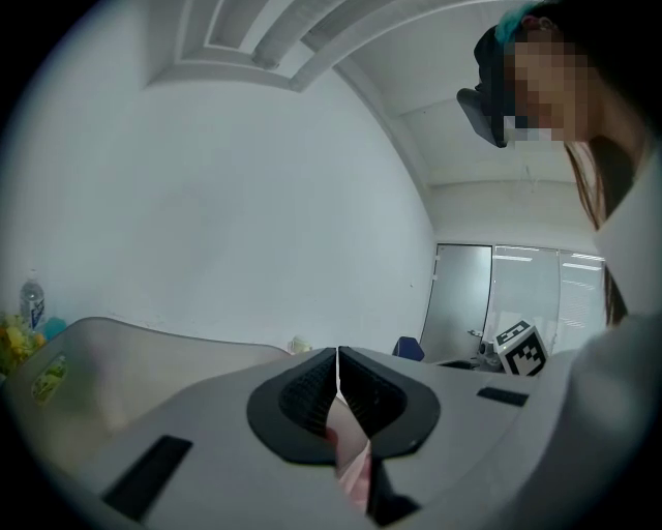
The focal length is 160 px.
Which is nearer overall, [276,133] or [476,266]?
[276,133]

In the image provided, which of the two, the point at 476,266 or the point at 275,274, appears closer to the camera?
the point at 275,274

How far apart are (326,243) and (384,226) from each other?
1.998 feet

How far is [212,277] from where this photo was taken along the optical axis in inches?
16.58

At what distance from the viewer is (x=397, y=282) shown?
1385mm

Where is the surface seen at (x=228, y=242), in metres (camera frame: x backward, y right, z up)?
(-0.449, -0.340, 0.073)

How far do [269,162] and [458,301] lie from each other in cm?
291.8

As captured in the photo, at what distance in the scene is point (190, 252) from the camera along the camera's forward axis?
14.59 inches

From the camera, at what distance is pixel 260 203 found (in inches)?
20.12

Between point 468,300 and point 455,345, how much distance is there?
73.3 cm

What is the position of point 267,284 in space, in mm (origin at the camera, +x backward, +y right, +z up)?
(-555, -244, -70)

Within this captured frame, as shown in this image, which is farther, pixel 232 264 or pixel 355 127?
pixel 355 127

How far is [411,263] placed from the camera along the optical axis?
1.62m

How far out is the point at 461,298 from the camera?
205.8 cm

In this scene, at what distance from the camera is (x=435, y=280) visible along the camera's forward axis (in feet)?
7.82

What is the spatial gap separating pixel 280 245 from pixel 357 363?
562 millimetres

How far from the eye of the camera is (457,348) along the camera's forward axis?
190.1 cm

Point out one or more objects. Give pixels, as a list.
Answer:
- basket wall [113, 362]
